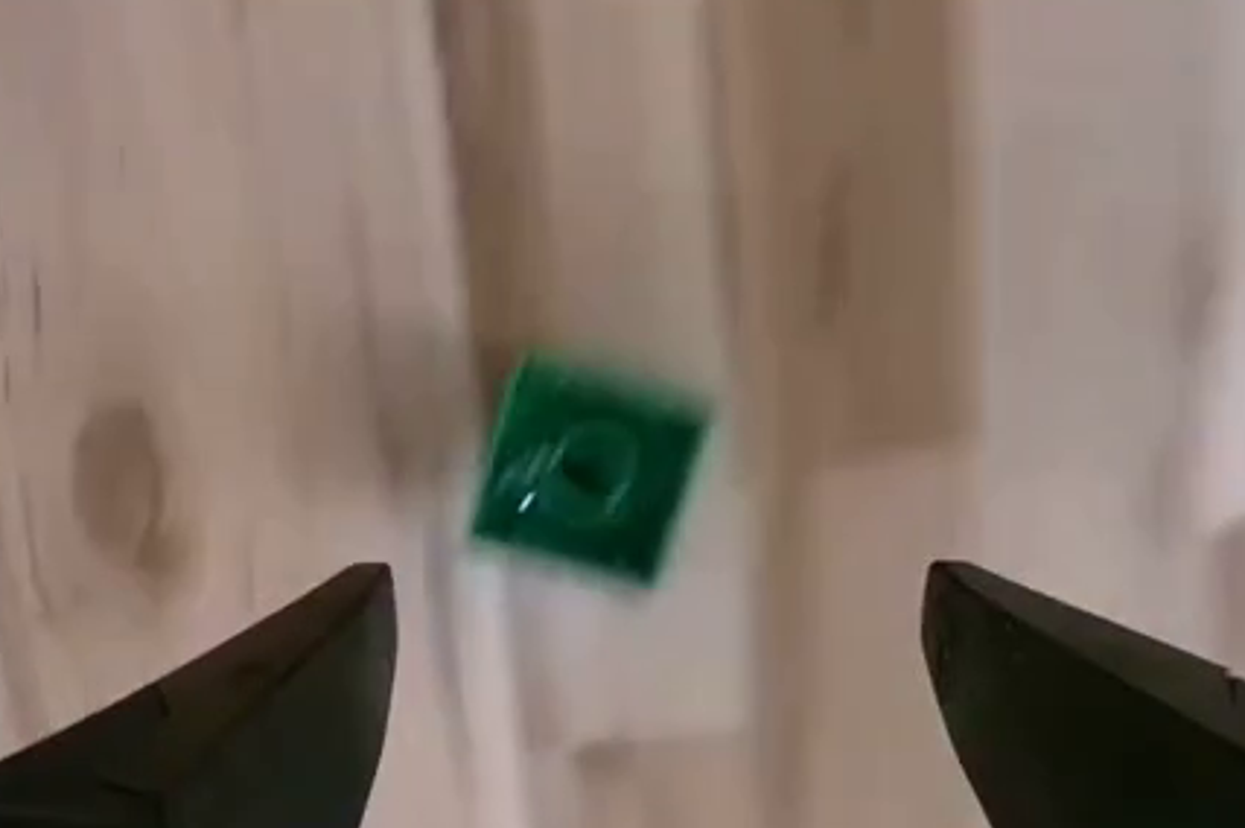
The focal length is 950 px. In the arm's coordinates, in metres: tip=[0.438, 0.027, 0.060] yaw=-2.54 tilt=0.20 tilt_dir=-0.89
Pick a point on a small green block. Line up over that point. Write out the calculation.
Small green block: at (587, 465)
Spot straight below the gripper: (653, 517)
Offset right in the picture ≈ -0.010 m
Offset up in the picture ≈ 0.008 m
Picture right, in the arm's axes = (cos(yaw), sin(yaw)) = (cos(-2.54), sin(-2.54)) = (-0.824, -0.566)
Picture up, in the arm's axes = (-sin(yaw), cos(yaw)) = (0.566, -0.824)
Move = offset right × picture right + offset up × picture up = -0.010 × (-0.824, -0.566) + 0.008 × (0.566, -0.824) = (0.013, -0.001) m
Goal = tip + move = (0.438, 0.027) + (0.013, -0.001) = (0.451, 0.026) m
Distance to move = √(0.013² + (-0.001)²) = 0.013 m
Already lined up (within 0.02 m)? 0.013 < 0.02, so yes
